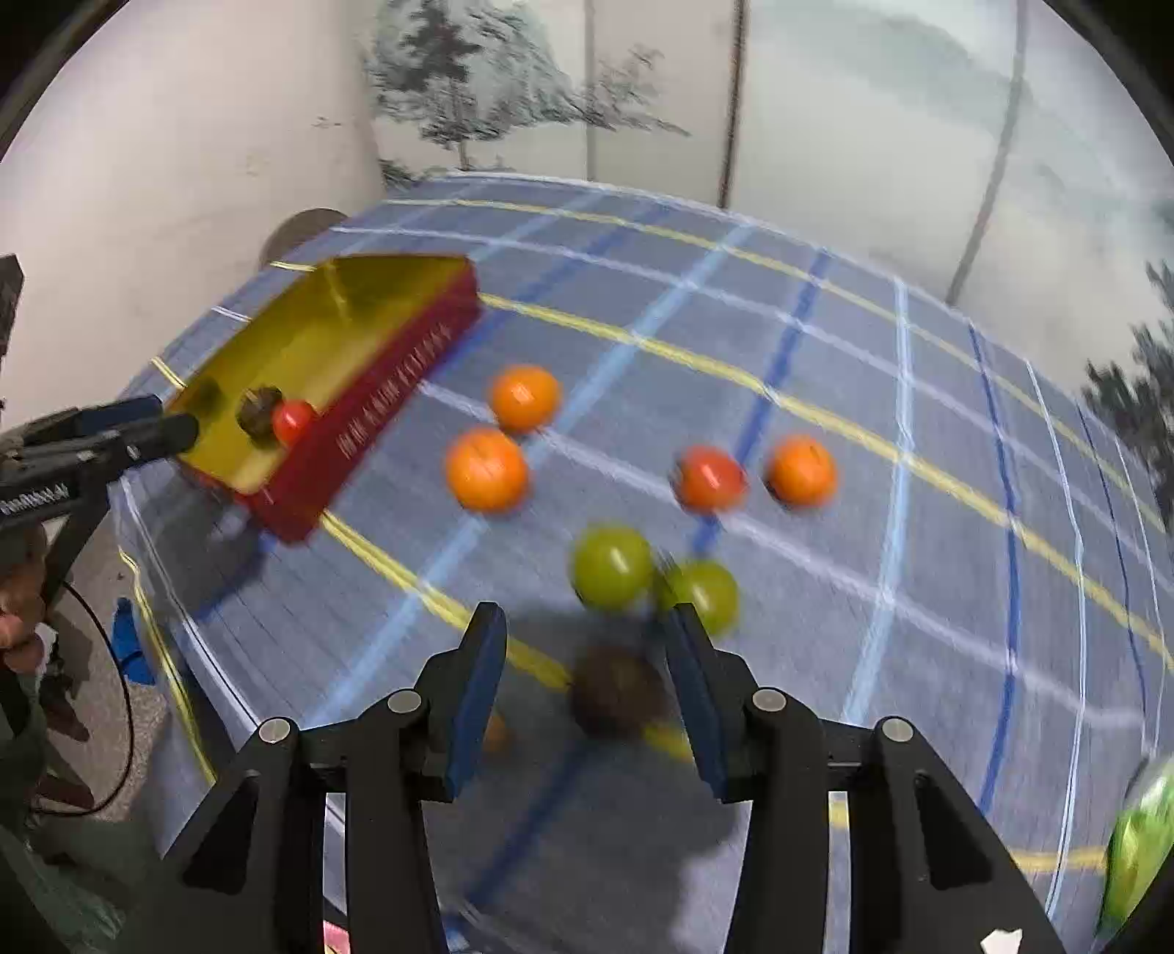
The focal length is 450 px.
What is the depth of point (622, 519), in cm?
22.4
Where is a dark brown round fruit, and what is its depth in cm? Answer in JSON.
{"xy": [617, 690], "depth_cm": 15.2}
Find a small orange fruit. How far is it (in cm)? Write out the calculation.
Position in the image: (523, 395)
Edge pixels: (489, 399), (560, 399)
Span in the image = 560 - 489 = 71 px
Physical span ≈ 3.9 cm
Distance from the camera = focal length * physical span / span in the image = 450 * 3.9 / 71 = 24.7 cm
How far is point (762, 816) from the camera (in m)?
0.049
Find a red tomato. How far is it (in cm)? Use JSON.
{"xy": [291, 415], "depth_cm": 23.8}
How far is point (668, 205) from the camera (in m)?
0.493
